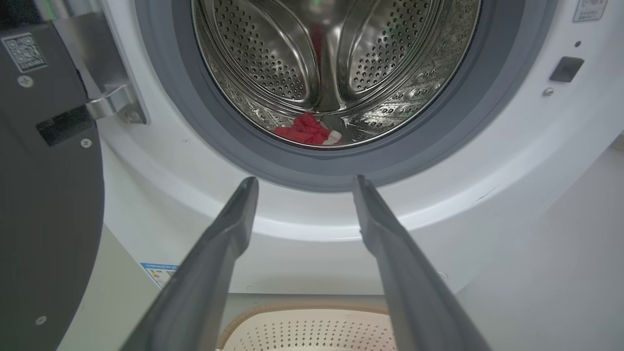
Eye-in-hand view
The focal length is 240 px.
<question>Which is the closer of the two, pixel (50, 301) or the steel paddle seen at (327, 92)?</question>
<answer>pixel (50, 301)</answer>
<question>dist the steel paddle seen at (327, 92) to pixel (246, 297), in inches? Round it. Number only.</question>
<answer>20</answer>
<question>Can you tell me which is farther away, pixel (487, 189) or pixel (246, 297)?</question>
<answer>pixel (246, 297)</answer>
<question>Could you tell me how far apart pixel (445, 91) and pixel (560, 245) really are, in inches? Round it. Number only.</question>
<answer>27</answer>
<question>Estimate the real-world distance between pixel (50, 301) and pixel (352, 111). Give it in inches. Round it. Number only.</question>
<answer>24</answer>
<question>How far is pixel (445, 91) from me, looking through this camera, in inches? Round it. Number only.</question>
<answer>11</answer>
